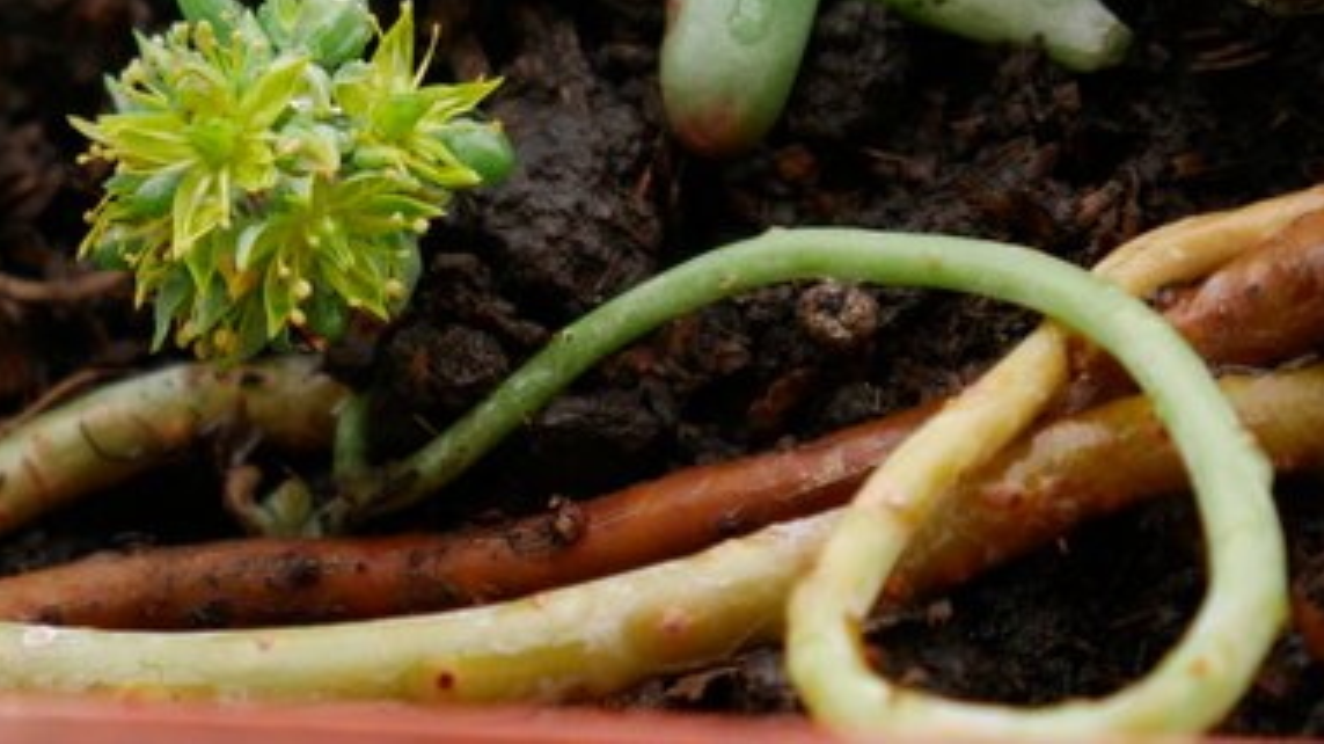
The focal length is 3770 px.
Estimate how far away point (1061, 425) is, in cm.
21.7
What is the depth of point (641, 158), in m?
0.242
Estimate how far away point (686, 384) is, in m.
0.234
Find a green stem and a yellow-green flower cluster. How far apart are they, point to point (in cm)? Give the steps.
Green stem: pixel (703, 293), depth ~ 22.0 cm
Yellow-green flower cluster: pixel (279, 165), depth ~ 21.6 cm
Difference across the image ~ 2.6 cm
Depth difference = 22.0 - 21.6 = 0.4 cm
Straight-line distance = sqrt(difference across the image**2 + depth difference**2) = sqrt(2.6**2 + 0.4**2) = 2.6 cm
